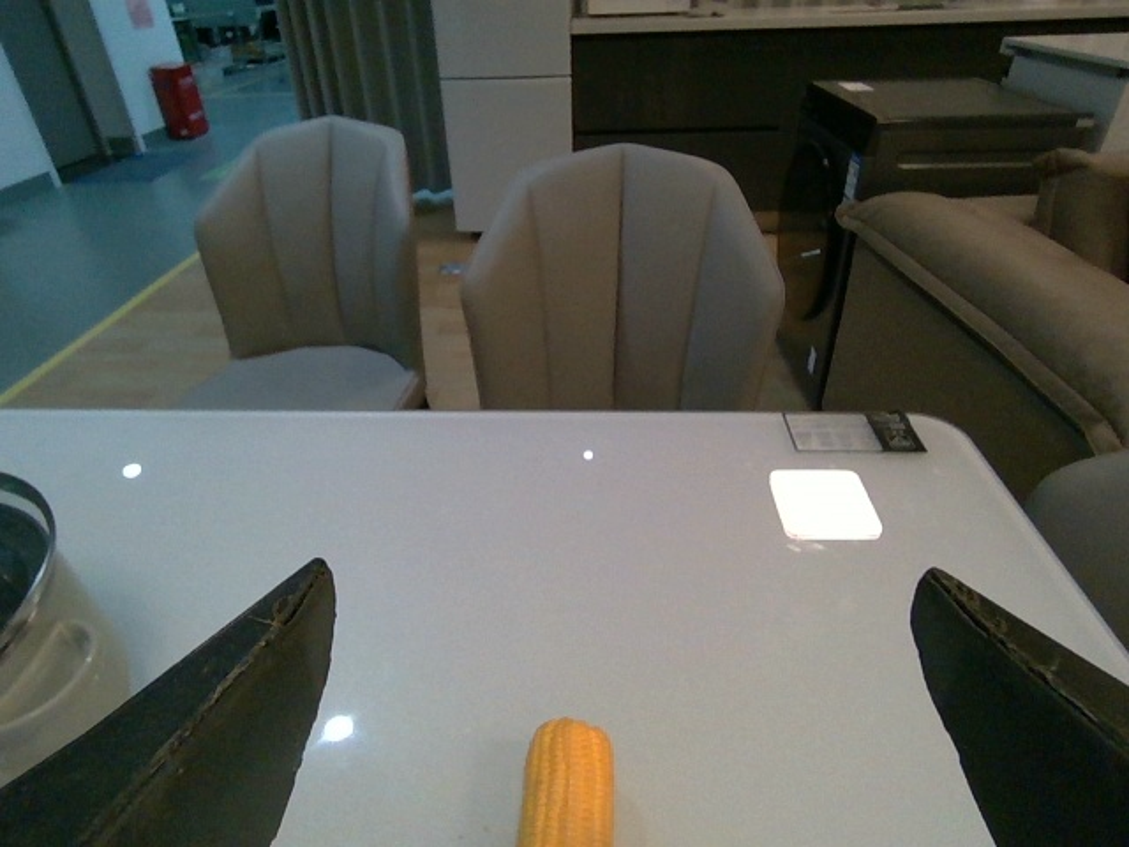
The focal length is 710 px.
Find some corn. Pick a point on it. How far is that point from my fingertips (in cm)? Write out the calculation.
Where the fingertips would meet: at (619, 589), depth ≈ 10.0 cm
Corn: at (565, 780), depth ≈ 37.5 cm
Ahead = object depth − fingertip depth = 37.5 − 10.0 = 27.5 cm
Right of the fingertips ≈ -0.8 cm
Down from the fingertips ≈ 16.5 cm
Straight-line distance = √(ahead² + right² + down²) = √(27.5² + (-0.8)² + 16.5²) = 32.1 cm
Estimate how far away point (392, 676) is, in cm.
51.3
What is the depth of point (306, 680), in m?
0.089
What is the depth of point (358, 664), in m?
0.523
